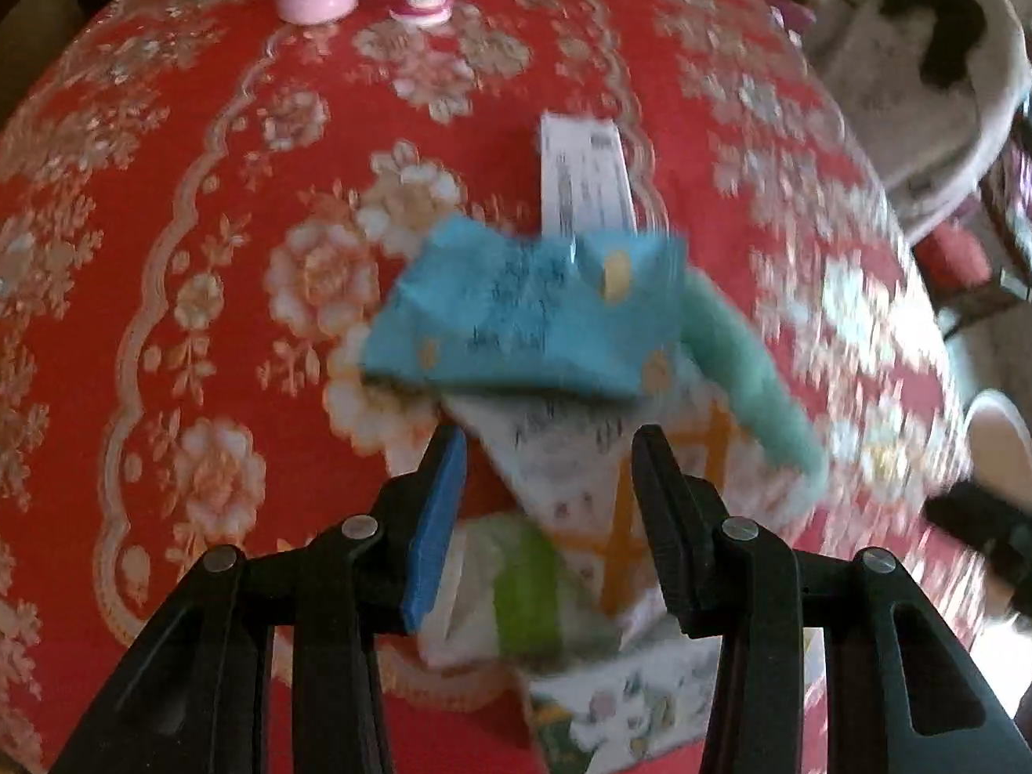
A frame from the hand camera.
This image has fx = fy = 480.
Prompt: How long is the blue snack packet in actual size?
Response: Estimated 4.5 inches.

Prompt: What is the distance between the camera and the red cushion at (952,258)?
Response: Approximately 43.0 inches.

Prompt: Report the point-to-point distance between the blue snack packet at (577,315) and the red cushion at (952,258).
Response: They're about 60.9 inches apart.

